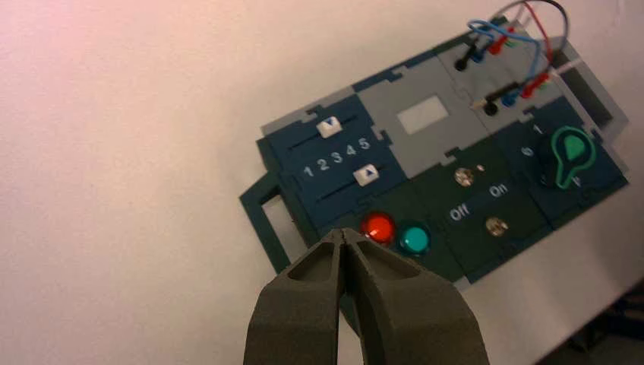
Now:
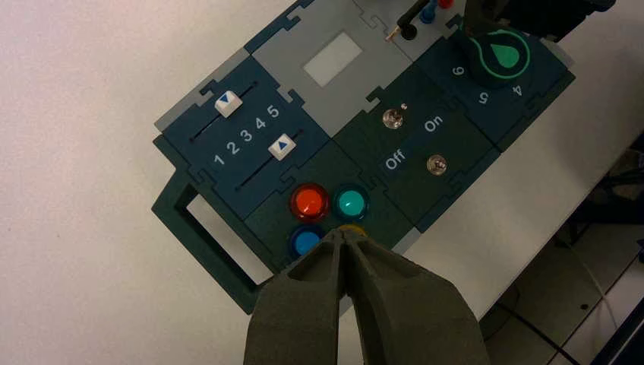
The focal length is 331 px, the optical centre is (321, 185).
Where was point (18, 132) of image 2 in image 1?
[127, 106]
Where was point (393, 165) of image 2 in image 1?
[456, 216]
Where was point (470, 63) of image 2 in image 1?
[539, 148]
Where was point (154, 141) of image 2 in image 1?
[257, 141]
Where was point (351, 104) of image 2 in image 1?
[431, 155]
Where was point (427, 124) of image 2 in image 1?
[493, 189]
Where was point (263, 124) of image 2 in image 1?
[353, 152]
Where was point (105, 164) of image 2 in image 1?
[190, 152]
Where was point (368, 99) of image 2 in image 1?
[446, 154]
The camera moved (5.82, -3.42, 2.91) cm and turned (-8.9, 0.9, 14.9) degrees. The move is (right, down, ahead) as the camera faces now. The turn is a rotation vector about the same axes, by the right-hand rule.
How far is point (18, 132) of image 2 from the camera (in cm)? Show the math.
Same point in image 1: (127, 106)
Lens distortion: small
Corrected for the turn = (127, 106) rotated by (8.9, -0.9, -14.9) degrees = (91, 106)
Disparity in x = 91 - 18 = 73 px
Pixels from centre = 91 - 321 = -230 px
Depth = (focal length * move right - pixels from centre * move ahead) / disparity = (331 * 5.82 - (-230) * 2.91) / 73 = (1926.42 - (-669.3)) / 73 = 2595.72 / 73 = 35.6 cm
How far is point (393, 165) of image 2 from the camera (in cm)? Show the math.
Same point in image 1: (456, 216)
Lens distortion: small
Corrected for the turn = (456, 216) rotated by (8.9, -0.9, -14.9) degrees = (448, 130)
Disparity in x = 448 - 393 = 55 px
Pixels from centre = 448 - 321 = 127 px
Depth = (focal length * move right - pixels from centre * move ahead) / disparity = (331 * 5.82 - 127 * 2.91) / 55 = (1926.42 - 369.57) / 55 = 1556.85 / 55 = 28.3 cm
